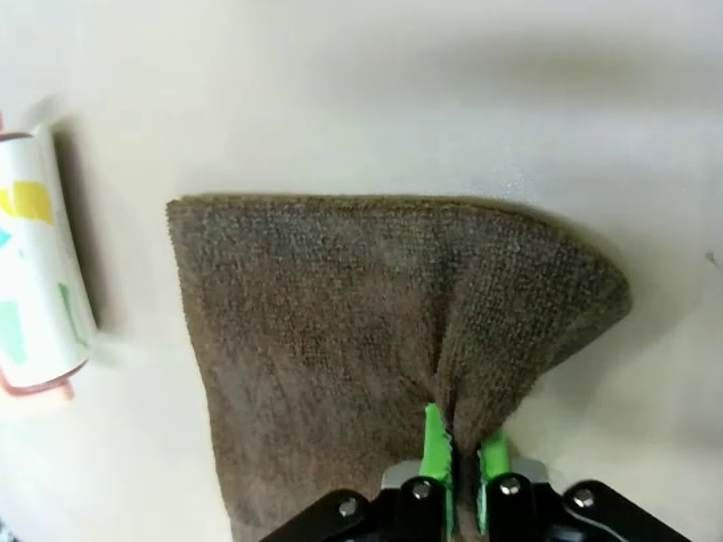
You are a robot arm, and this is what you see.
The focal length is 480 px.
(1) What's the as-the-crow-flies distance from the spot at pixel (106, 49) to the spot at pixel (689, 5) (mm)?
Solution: 206 millimeters
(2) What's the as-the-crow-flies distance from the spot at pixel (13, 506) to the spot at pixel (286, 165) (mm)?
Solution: 540 millimeters
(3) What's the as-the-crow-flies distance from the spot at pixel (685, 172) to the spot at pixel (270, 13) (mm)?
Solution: 132 millimeters
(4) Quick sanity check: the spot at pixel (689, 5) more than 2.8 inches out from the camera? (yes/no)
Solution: Yes
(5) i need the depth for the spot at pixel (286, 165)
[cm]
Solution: 15.2 centimeters
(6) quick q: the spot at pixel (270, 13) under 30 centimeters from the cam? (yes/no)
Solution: Yes
